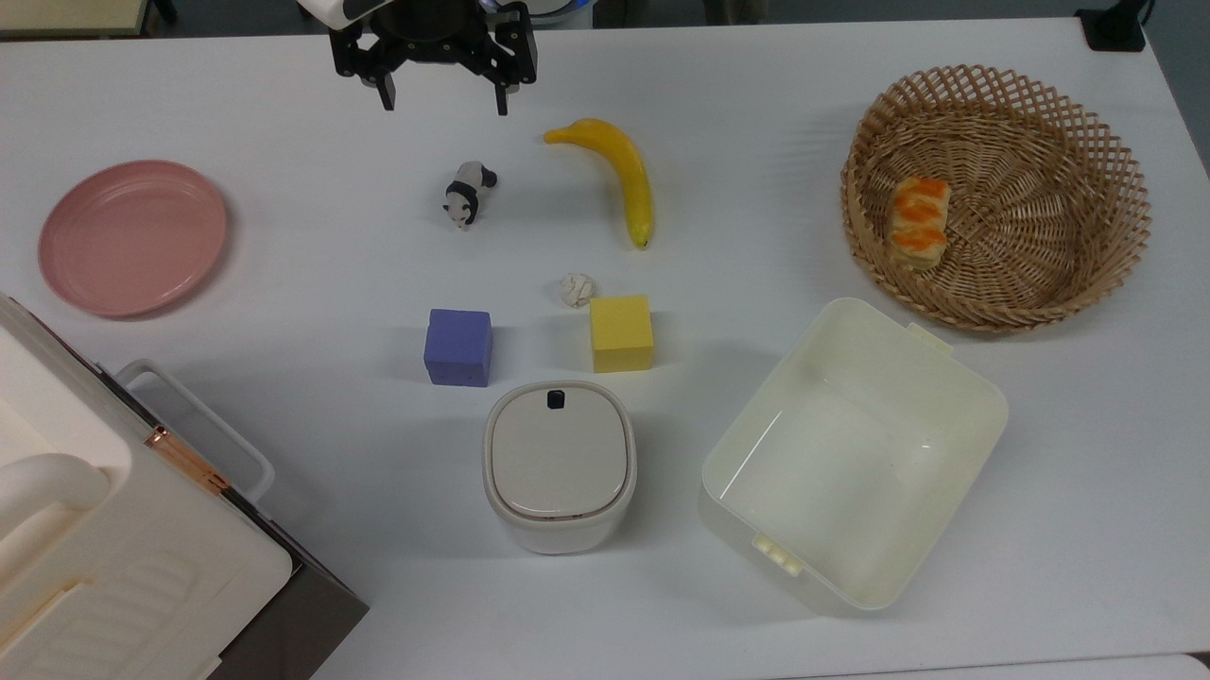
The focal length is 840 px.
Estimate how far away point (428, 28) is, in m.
0.57
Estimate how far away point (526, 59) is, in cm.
63.0
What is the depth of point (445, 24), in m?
0.57
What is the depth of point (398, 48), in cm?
61.2
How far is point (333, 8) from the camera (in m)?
0.49
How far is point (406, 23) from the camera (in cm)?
56.3
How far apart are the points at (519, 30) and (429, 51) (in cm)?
7.2
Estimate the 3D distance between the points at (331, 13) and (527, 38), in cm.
17.3
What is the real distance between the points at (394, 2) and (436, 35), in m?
0.04
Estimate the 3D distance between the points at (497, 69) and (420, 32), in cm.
8.6
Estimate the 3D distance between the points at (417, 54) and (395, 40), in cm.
2.0
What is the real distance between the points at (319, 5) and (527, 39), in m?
0.18
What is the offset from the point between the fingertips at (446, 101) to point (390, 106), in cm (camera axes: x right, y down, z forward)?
-4.5, 0.6, -0.7
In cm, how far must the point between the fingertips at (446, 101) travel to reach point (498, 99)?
5.1
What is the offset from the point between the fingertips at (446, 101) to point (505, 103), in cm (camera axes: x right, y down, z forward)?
5.0, 0.4, -1.0
